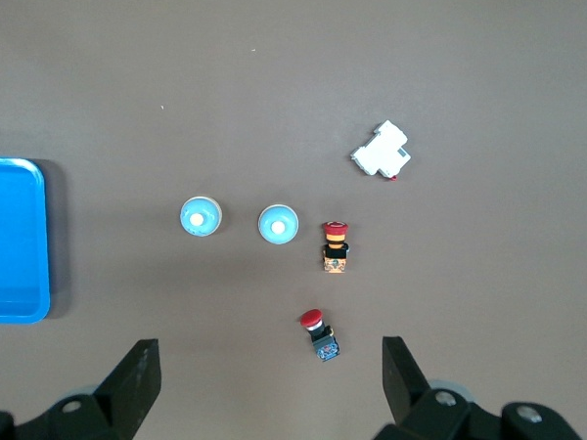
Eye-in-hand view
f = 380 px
- Relative to where the hand is now, is the red-and-orange button at (336,246) left or right?
- Right.
- i need the depth for the red-and-orange button at (336,246)
Use cm.
- 59.7 cm.
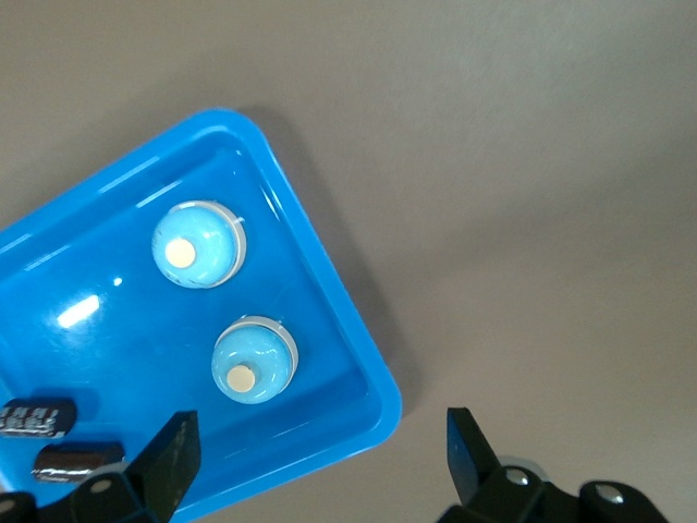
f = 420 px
- Relative to where the hand is now, is the tray at (87,327) left or right?
- Left.
- i need the depth for the tray at (87,327)
Use cm.
- 34.2 cm.
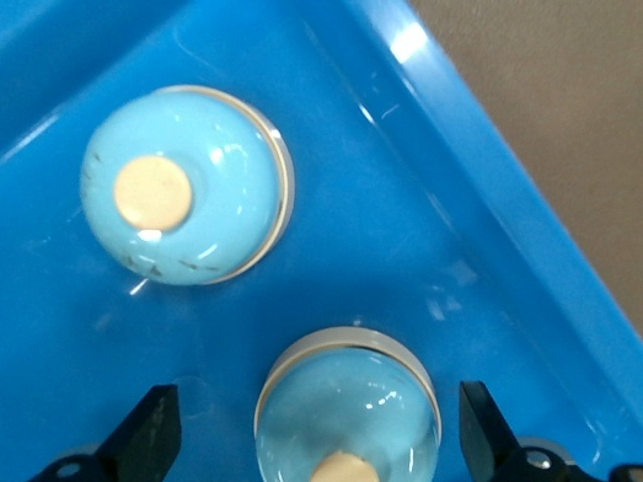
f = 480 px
- i need the depth for the bell at (348,426)
Use cm.
- 13.7 cm.
